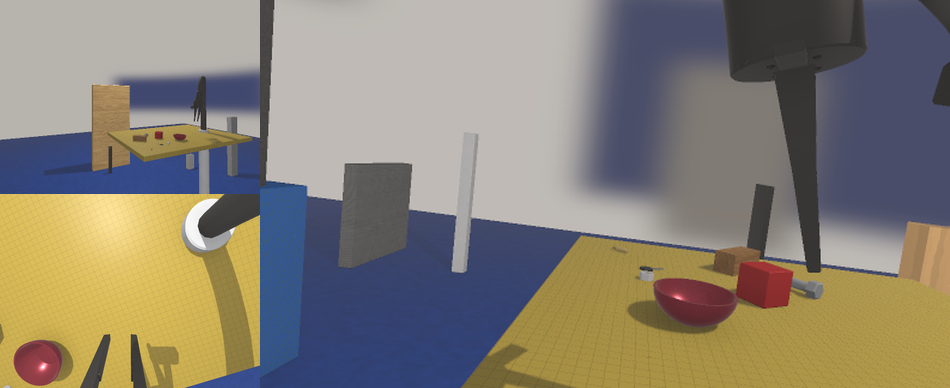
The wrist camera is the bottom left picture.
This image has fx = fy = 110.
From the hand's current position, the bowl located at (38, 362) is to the left.
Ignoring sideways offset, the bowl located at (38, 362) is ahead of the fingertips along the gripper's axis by 9.1 cm.
